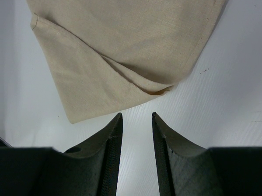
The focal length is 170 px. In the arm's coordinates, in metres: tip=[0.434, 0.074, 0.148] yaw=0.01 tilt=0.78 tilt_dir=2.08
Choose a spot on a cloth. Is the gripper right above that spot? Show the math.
Cloth: at (126, 43)
Where the gripper would land: (173, 87)
Error right in the picture: about -0.080 m
Error up in the picture: about 0.070 m
Picture right, in the arm's axes = (cos(yaw), sin(yaw)) = (cos(0.01), sin(0.01)) = (1.000, 0.010)
Picture up, in the arm's axes = (-sin(yaw), cos(yaw)) = (-0.010, 1.000)
Move = error right * picture right + error up * picture up = -0.080 * (1.000, 0.010) + 0.070 * (-0.010, 1.000) = (-0.081, 0.069) m
New position = tip + move = (0.434, 0.074) + (-0.081, 0.069) = (0.353, 0.143) m
Length of the move = sqrt((-0.081)^2 + 0.069^2) = 0.106 m
Lined up (within 0.02 m)? 0.106 >= 0.02, so no
